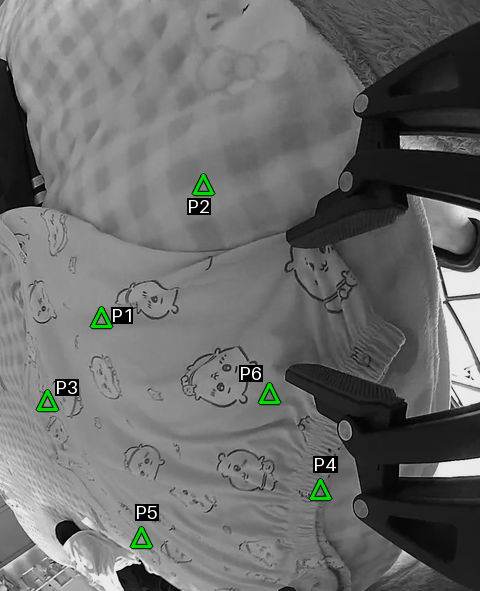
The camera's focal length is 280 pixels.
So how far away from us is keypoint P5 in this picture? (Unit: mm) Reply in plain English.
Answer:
Roughly 249 millimeters.
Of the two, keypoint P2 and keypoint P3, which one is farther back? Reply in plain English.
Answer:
The more distant is keypoint P3.
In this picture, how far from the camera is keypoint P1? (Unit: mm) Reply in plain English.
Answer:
The camera is 172 millimeters from keypoint P1.
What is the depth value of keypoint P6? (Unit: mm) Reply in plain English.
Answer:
139 millimeters.
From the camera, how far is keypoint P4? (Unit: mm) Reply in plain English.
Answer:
Maybe 140 millimeters.
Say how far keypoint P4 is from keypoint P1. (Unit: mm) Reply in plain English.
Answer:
The distance is about 185 millimeters.
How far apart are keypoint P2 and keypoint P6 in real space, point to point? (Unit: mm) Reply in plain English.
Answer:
Roughly 110 millimeters.
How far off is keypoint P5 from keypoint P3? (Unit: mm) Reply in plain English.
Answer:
Around 228 millimeters.
